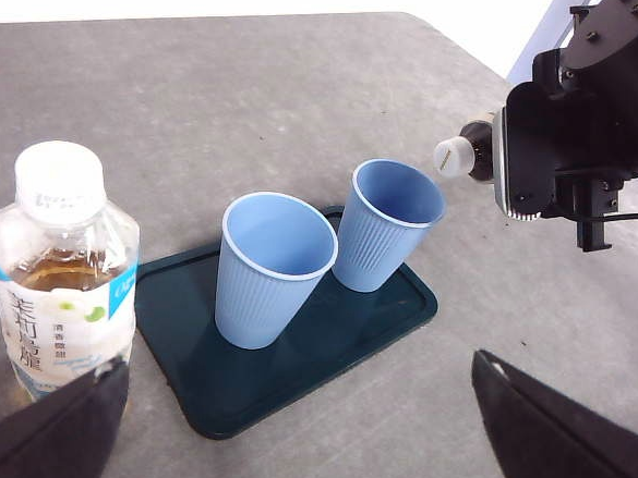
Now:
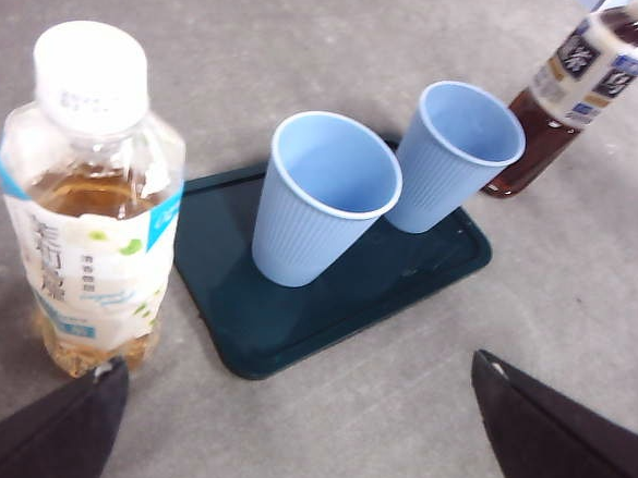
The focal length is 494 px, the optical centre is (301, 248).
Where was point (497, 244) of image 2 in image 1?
[443, 297]
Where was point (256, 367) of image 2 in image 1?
[222, 426]
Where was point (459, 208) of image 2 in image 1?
[403, 267]
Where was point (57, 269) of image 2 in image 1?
[33, 339]
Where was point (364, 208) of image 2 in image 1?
[306, 270]
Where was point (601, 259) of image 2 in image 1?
[542, 304]
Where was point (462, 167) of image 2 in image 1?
[395, 230]
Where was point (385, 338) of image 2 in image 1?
[344, 390]
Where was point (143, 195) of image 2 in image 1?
[103, 270]
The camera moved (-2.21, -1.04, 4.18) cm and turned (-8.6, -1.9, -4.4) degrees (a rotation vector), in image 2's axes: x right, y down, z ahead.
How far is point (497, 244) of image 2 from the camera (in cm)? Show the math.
In image 1: (443, 297)
Lens distortion: small
Corrected for the turn = (443, 297) rotated by (8.6, 1.9, 4.4) degrees = (459, 234)
Disparity in x = 459 - 497 = -38 px
Pixels from centre = 459 - 301 = 158 px
Depth = (focal length * move right - pixels from centre * move ahead) / disparity = (494 * (-2.21) - 158 * 4.18) / (-38) = (-1091.74 - 660.44) / (-38) = -1752.18 / (-38) = 46.1 cm
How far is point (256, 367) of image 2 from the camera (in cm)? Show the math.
In image 1: (222, 426)
Lens distortion: small
Corrected for the turn = (222, 426) rotated by (8.6, 1.9, 4.4) degrees = (232, 340)
Disparity in y = 340 - 367 = -27 px
Pixels from centre = 340 - 248 = 92 px
Depth = (focal length * move down - pixels from centre * move ahead) / disparity = (494 * (-1.04) - 92 * 4.18) / (-27) = (-513.76 - 384.56) / (-27) = -898.32 / (-27) = 33.3 cm
